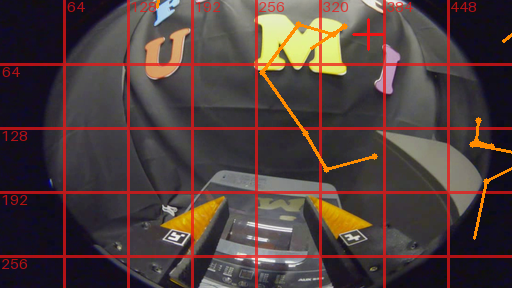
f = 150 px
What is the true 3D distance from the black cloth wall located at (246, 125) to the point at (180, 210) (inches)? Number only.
38.3
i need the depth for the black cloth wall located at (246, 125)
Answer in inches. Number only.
25.8
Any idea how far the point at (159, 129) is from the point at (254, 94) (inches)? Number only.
24.2
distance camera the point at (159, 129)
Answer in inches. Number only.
29.8
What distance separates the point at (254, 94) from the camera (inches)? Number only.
22.6
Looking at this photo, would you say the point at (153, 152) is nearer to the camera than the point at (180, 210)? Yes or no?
yes
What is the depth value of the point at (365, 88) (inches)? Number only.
18.3
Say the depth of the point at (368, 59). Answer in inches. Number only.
15.2
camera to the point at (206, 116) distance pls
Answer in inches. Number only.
26.3
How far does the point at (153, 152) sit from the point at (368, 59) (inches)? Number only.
52.2
